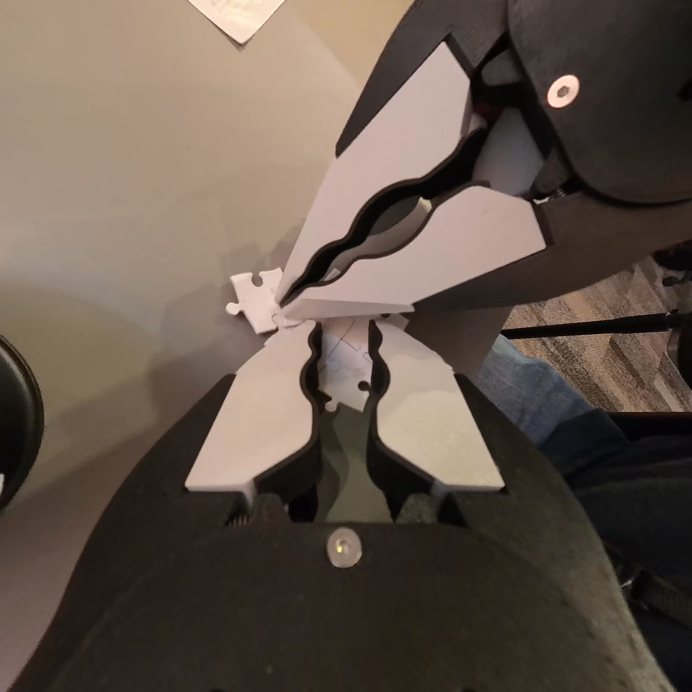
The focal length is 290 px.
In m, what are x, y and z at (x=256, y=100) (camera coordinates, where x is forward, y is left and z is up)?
(0.145, 0.045, 0.122)

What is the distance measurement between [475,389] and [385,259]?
0.167 ft

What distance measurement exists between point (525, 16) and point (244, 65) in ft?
0.444

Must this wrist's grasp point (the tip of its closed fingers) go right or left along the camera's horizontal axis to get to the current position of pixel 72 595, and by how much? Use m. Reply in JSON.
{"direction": "left", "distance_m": 0.044}

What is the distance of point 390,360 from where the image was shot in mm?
99

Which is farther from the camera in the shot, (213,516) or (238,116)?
(238,116)

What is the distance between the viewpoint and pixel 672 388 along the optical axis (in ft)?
5.882

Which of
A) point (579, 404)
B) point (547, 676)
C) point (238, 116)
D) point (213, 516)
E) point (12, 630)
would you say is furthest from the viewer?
point (579, 404)

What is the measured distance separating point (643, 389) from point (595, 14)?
2.304 meters

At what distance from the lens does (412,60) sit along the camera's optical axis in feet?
0.267

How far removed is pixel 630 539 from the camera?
0.516ft

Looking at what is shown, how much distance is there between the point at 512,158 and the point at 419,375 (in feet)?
0.243

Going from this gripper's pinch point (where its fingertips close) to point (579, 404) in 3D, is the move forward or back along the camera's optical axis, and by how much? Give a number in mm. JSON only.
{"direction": "forward", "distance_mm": 130}

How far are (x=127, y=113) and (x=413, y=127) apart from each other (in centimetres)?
12.3

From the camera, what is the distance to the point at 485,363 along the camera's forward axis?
0.265 meters

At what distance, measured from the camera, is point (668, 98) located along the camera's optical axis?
6.1 centimetres

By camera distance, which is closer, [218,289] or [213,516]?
[213,516]

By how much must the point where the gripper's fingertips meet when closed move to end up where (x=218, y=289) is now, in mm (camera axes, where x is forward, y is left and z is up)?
(-10, 58, 15)

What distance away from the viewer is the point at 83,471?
109 mm

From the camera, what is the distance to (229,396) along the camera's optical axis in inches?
3.34

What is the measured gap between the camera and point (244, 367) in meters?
0.096

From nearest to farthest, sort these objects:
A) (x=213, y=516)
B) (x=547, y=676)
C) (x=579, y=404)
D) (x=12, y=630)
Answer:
(x=547, y=676) < (x=213, y=516) < (x=12, y=630) < (x=579, y=404)

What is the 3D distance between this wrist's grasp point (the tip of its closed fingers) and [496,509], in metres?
0.100

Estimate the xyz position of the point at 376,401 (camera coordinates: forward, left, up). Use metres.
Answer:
(0.160, -0.017, -0.030)

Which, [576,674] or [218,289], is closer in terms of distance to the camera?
[576,674]

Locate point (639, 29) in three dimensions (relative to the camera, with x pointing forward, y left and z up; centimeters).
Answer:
(6.0, -6.0, 6.5)

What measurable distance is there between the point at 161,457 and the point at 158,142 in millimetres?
134
